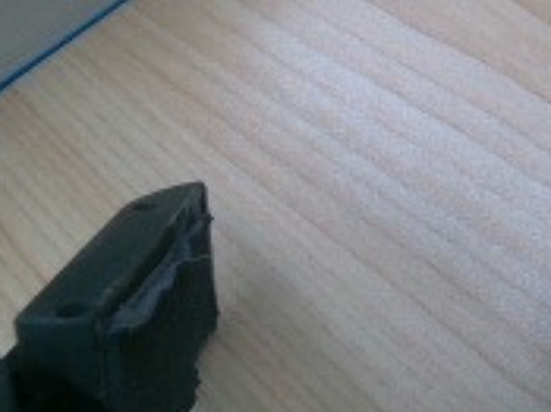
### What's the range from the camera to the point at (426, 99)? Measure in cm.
~12.1 centimeters

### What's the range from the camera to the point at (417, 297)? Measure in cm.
~10.5 centimeters

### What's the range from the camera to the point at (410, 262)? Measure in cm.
~10.8 centimeters

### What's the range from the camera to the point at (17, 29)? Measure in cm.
~12.7 centimeters

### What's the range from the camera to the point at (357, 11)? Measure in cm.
~13.2 centimeters

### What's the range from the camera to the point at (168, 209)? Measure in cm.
~8.5 centimeters

